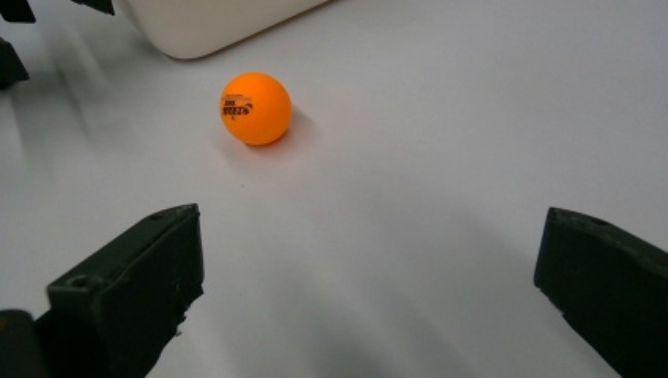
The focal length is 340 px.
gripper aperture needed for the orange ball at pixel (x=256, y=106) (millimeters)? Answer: 37
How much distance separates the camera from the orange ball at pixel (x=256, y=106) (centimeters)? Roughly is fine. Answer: 18
